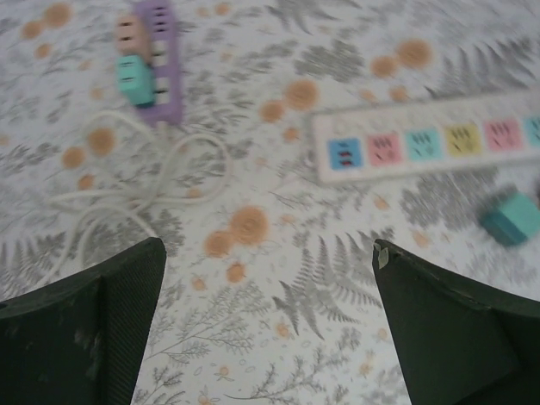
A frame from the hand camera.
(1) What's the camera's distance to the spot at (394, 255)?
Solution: around 0.122 meters
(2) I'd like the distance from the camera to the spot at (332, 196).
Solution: around 0.393 meters
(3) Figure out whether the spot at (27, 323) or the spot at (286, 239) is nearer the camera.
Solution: the spot at (27, 323)
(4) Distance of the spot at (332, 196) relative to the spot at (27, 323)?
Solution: around 0.351 meters
